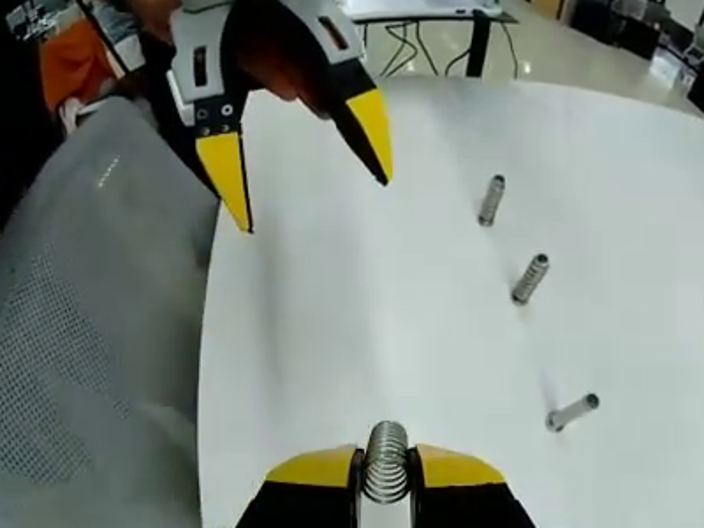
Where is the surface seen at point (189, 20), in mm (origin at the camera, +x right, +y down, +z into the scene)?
(-87, -128, 151)

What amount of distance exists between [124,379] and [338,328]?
7.63 inches

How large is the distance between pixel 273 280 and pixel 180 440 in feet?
0.547

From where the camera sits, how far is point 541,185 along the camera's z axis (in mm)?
393

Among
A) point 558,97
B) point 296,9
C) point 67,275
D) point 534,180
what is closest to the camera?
point 296,9

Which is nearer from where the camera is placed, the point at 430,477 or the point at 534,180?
the point at 430,477

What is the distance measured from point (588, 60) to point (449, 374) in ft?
12.841

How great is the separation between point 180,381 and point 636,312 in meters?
0.443

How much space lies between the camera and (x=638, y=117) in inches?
21.06

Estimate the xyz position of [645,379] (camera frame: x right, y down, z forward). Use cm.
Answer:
(26.0, 9.9, 24.5)

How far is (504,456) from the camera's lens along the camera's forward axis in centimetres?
22.4

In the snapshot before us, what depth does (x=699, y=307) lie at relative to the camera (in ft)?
0.923

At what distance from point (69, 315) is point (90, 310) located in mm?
22

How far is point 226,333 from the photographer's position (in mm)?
295

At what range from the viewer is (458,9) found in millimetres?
410

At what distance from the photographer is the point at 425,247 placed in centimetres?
34.1

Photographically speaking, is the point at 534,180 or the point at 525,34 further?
the point at 525,34

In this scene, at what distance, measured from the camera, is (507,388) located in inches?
10.06

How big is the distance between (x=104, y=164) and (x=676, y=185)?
2.409 ft

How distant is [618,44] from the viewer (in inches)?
126.40

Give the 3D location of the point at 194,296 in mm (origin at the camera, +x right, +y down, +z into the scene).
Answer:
(-159, 31, 351)

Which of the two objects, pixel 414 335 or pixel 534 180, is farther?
pixel 534 180

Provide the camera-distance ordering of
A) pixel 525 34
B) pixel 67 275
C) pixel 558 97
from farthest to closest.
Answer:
pixel 525 34
pixel 558 97
pixel 67 275
